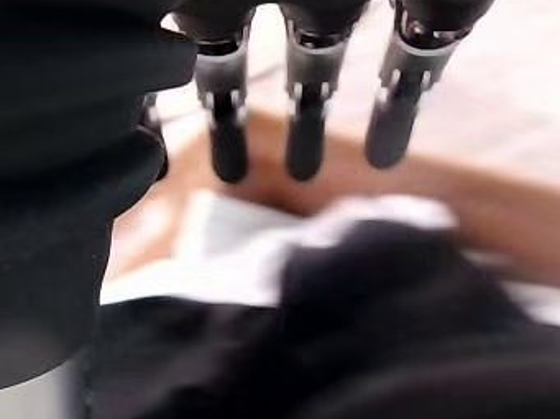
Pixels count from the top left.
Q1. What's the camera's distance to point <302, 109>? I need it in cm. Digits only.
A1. 17.0

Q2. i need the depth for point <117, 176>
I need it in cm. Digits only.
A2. 6.2

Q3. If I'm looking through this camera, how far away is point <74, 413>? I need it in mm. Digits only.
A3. 72

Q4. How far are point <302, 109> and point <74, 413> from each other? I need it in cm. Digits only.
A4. 12.0

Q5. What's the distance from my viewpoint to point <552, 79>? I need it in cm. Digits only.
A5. 73.0

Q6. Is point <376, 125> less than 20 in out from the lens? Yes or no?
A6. yes

